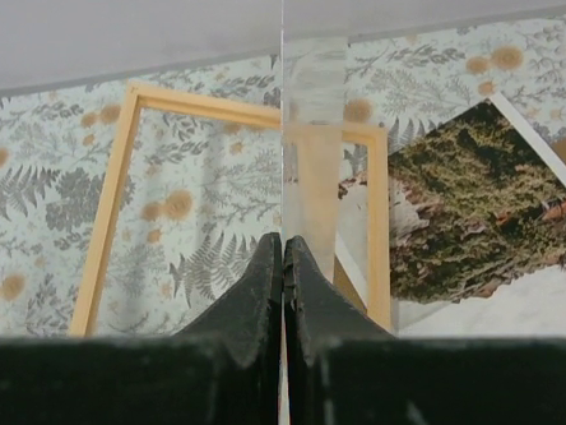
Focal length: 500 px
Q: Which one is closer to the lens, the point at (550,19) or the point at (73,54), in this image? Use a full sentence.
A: Comparing how far the point at (550,19) and the point at (73,54) are from the camera, the nearer is the point at (550,19).
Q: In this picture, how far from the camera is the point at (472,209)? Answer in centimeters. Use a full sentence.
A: The point at (472,209) sits 61.1 centimeters from the camera.
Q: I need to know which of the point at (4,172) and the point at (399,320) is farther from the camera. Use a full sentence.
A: In this photo, of the point at (4,172) and the point at (399,320), the more distant one is the point at (4,172).
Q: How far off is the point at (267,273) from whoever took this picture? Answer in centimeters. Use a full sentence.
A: From the look of it, the point at (267,273) is 11.1 centimeters from the camera.
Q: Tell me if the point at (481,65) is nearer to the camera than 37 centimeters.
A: no
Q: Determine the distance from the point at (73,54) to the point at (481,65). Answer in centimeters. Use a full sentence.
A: Between the point at (73,54) and the point at (481,65), the distance is 63.4 centimeters.
